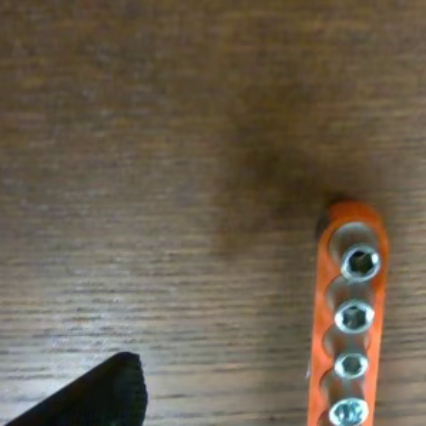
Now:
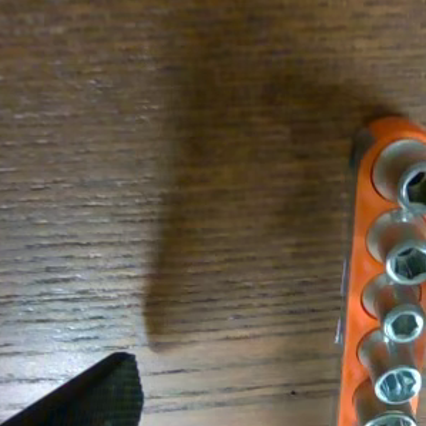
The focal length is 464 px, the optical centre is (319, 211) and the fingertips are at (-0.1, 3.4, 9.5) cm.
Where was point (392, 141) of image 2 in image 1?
[344, 223]
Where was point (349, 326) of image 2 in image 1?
[313, 364]
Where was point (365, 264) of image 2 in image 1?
[324, 315]
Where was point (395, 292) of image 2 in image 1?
[345, 339]
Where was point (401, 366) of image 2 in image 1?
[351, 398]
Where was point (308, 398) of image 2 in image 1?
[285, 423]
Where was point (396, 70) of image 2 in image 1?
[352, 166]
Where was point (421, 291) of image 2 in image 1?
[368, 338]
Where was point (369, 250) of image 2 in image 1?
[327, 304]
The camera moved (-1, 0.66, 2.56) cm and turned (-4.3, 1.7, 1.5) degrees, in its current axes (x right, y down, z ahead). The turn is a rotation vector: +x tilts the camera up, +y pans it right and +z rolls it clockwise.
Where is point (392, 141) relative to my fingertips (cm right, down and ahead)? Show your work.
Same point in image 1: (344, 223)
Lens distortion: small
Corrected for the turn = (344, 223) rotated by (4.3, -1.7, -1.5) degrees = (330, 188)
Parallax in x = 330 - 392 = -62 px
Pixels from centre = 330 - 319 = 11 px
Depth = (focal length * move right - pixels from centre * move ahead) / parallax = (464 * (-1) - 11 * 2.56) / (-62) = (-464 - 28.16) / (-62) = -492.16 / (-62) = 7.9 cm
Right of the camera = (x - centre x) * depth / focal length = (392 - 319) * 7.9 / 464 = 1.2 cm
Down from the camera = (y - centre y) * depth / focal length = (141 - 211) * 7.9 / 464 = -1.2 cm
Offset = (right, down, depth) - fingertips = (1.2, -1.2, 7.9) - (-0.1, 3.4, 9.5) = (1.3, -4.6, -1.6) cm
Between the fingers? no
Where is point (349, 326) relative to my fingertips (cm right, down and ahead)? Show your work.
Same point in image 1: (313, 364)
Lens distortion: small
Corrected for the turn = (313, 364) rotated by (4.3, -1.7, -1.5) degrees = (303, 327)
Parallax in x = 303 - 349 = -46 px
Pixels from centre = 303 - 319 = -16 px
Depth = (focal length * move right - pixels from centre * move ahead) / parallax = (464 * (-1) - (-16) * 2.56) / (-46) = (-464 - (-40.96)) / (-46) = -423.04 / (-46) = 9.2 cm
Right of the camera = (x - centre x) * depth / focal length = (349 - 319) * 9.2 / 464 = 0.6 cm
Down from the camera = (y - centre y) * depth / focal length = (326 - 211) * 9.2 / 464 = 2.3 cm
Offset = (right, down, depth) - fingertips = (0.6, 2.3, 9.2) - (-0.1, 3.4, 9.5) = (0.7, -1.1, -0.3) cm
Between the fingers? maybe
